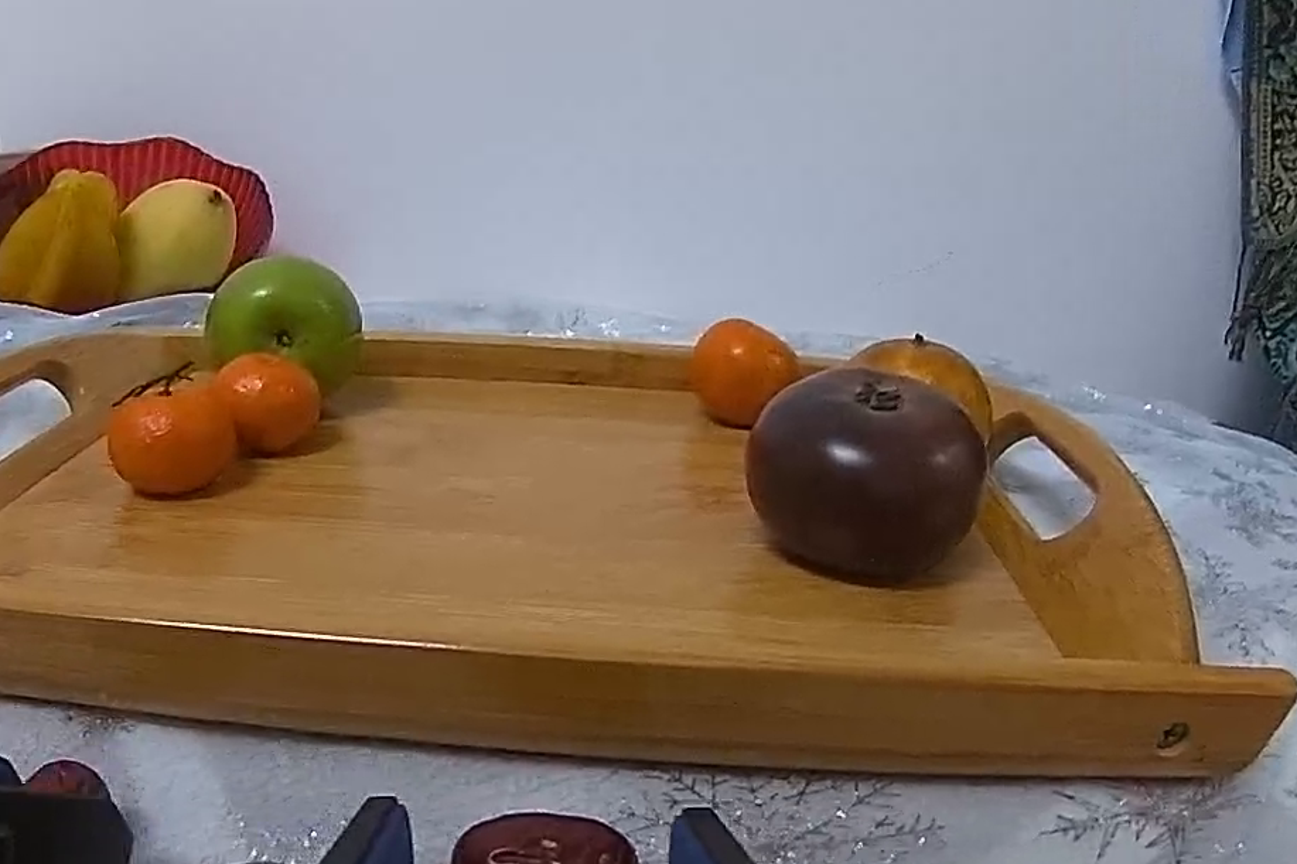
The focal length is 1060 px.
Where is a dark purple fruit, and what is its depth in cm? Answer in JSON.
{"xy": [870, 468], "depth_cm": 25.0}
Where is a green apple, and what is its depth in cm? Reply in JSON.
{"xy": [296, 308], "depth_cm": 35.4}
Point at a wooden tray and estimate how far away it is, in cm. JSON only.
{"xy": [516, 545], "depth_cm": 28.2}
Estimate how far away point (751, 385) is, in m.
0.37
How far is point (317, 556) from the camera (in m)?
0.27
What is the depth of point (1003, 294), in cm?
69.5
